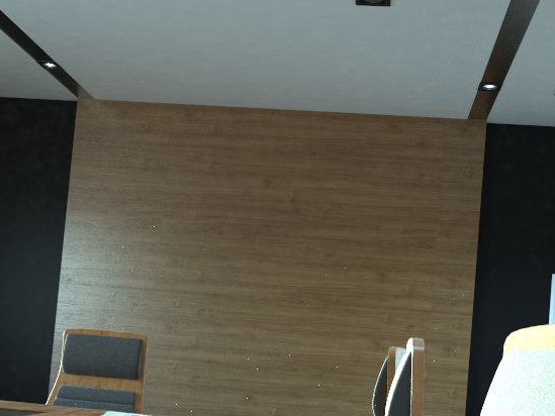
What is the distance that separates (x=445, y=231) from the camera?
9.34m

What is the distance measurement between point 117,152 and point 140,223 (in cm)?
82

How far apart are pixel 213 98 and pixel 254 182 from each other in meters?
0.97

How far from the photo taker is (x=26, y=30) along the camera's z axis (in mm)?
8021

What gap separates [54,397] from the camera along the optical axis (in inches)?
156

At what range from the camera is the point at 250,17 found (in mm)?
7268

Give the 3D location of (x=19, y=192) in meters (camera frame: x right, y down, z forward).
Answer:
(-2.87, -0.17, 10.04)

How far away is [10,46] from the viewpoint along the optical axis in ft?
27.9

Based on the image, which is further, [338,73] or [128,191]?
[128,191]

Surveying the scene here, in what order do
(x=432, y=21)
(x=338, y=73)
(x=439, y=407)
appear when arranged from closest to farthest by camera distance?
(x=432, y=21) → (x=338, y=73) → (x=439, y=407)

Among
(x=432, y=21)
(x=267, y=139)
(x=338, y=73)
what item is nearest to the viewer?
(x=432, y=21)

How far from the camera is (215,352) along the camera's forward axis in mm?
9392

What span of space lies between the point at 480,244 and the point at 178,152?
3.37 metres

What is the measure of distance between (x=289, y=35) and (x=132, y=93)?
2651 millimetres

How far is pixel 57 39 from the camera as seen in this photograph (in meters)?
8.19

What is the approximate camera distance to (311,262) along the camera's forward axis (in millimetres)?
9445

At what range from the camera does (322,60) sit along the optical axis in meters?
8.10

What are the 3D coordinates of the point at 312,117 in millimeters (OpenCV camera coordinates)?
(377, -955, 9712)

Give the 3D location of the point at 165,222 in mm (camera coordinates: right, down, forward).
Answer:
(-1210, 161, 9697)

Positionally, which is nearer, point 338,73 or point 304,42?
point 304,42

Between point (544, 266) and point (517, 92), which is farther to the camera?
point (544, 266)

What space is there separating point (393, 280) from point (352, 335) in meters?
0.72

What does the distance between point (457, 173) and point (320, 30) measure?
2752mm
